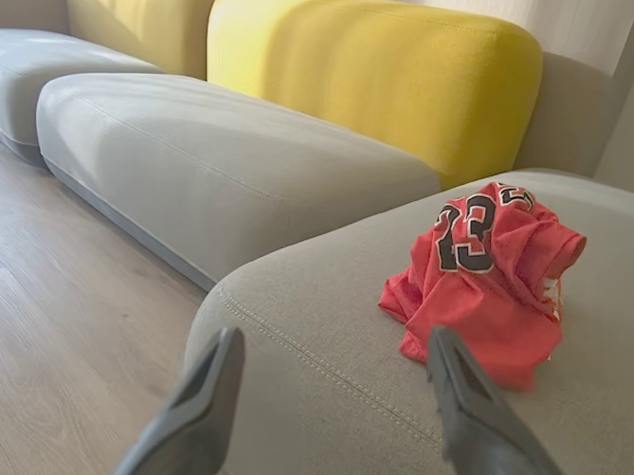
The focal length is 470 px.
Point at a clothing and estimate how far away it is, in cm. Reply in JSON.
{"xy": [479, 283], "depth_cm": 42.7}
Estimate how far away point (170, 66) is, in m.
1.812
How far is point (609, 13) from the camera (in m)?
1.097
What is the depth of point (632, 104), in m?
1.284
